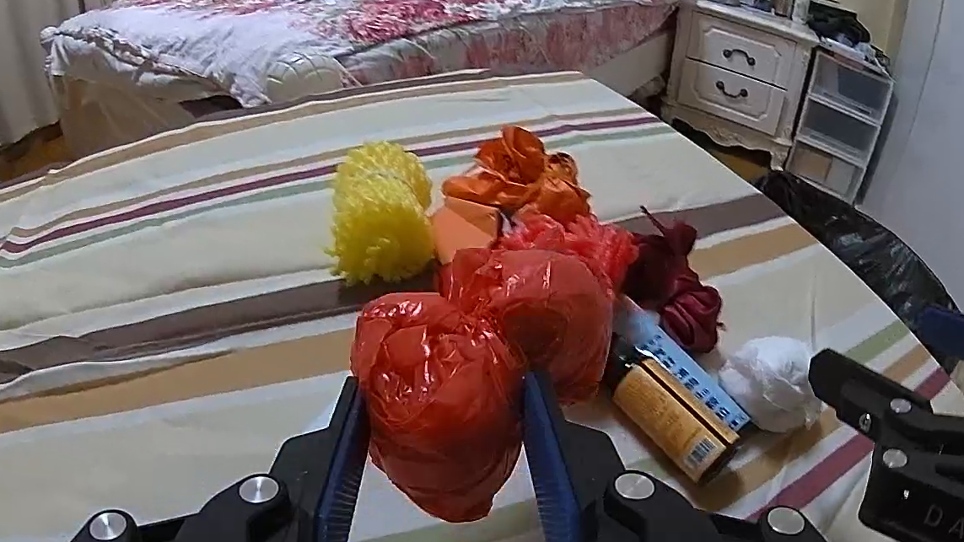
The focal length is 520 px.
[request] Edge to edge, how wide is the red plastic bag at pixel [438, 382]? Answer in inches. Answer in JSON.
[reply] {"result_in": 1.3}
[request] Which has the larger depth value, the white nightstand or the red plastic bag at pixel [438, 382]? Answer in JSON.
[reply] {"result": "white nightstand"}
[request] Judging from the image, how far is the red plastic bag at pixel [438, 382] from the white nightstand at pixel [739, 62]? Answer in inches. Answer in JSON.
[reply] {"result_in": 75.9}
